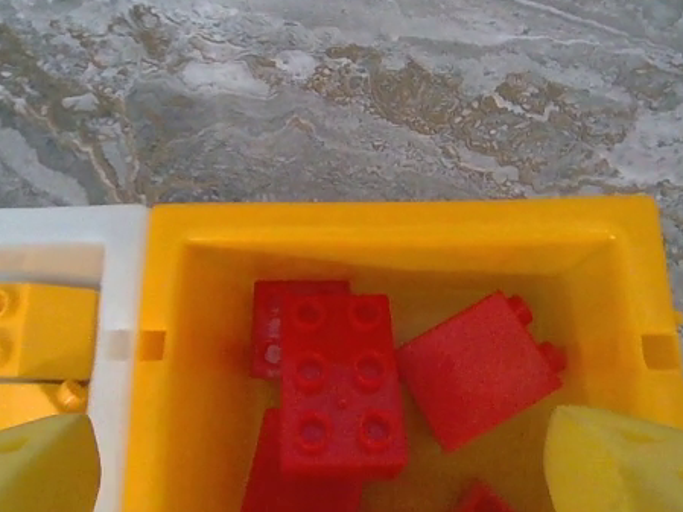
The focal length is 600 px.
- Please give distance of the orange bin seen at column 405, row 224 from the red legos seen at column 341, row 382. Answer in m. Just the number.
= 0.048
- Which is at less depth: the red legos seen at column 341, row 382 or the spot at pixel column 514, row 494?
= red legos seen at column 341, row 382
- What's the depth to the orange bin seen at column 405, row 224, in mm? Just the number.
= 139
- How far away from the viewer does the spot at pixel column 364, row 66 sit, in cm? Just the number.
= 23.3
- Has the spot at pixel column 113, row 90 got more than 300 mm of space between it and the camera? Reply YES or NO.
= NO.
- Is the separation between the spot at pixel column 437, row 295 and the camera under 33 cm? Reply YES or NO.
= YES.
